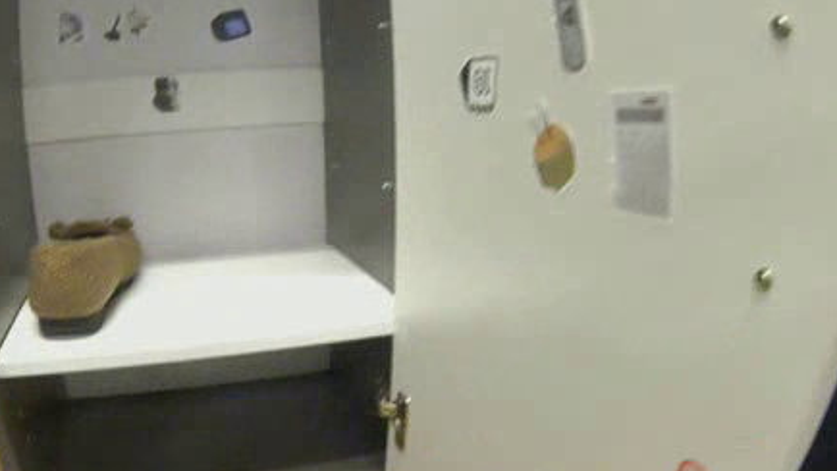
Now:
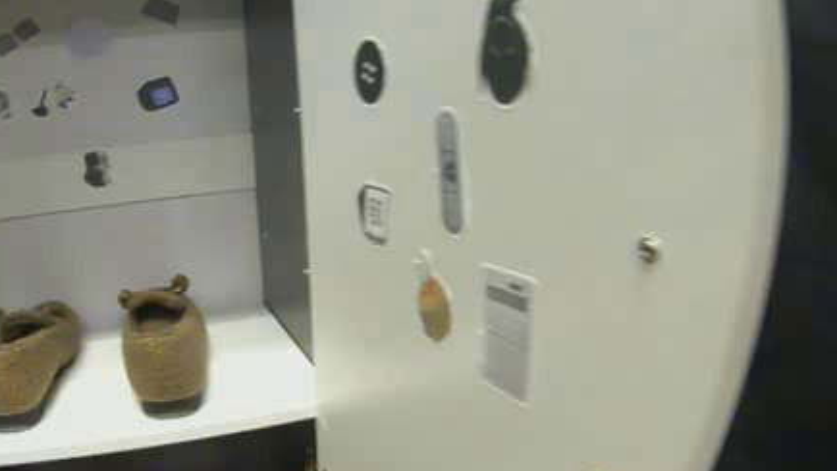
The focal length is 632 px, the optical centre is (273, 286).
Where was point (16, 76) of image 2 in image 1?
[90, 1]
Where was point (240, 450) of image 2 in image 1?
[303, 381]
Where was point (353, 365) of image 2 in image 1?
[441, 264]
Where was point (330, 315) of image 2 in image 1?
[418, 214]
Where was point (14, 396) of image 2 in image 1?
[76, 297]
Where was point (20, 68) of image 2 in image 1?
out of view
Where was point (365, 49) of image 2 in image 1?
out of view
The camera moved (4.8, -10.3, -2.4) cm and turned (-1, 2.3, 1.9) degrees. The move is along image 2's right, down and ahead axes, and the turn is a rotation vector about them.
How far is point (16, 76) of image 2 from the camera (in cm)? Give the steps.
Same point in image 1: (90, 1)
Lens distortion: too large to triangulate
Depth by eye ≈ 65.3 cm
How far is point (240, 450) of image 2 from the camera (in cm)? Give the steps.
Same point in image 1: (303, 381)
Lens distortion: too large to triangulate
Depth by eye ≈ 78.1 cm
